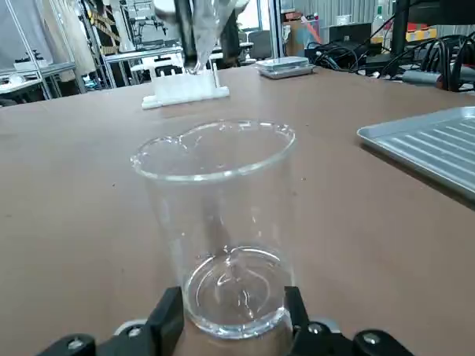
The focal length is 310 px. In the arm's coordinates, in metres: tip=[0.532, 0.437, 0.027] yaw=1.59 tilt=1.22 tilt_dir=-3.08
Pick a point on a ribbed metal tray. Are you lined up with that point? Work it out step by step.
Ribbed metal tray: at (447, 149)
Where the gripper would land, going straight down: (239, 315)
Error right in the picture: about 0.222 m
Error up in the picture: about 0.198 m
Picture right, in the arm's axes = (cos(yaw), sin(yaw)) = (cos(1.59), sin(1.59)) = (-0.019, 1.000)
Picture up, in the arm's axes = (-sin(yaw), cos(yaw)) = (-1.000, -0.019)
Move = error right * picture right + error up * picture up = 0.222 * (-0.019, 1.000) + 0.198 * (-1.000, -0.019) = (-0.202, 0.218) m
Target = tip + move = (0.532, 0.437) + (-0.202, 0.218) = (0.330, 0.655) m
Length of the move = sqrt((-0.202)^2 + 0.218^2) = 0.297 m
Lined up (within 0.02 m)? 0.297 >= 0.02, so no
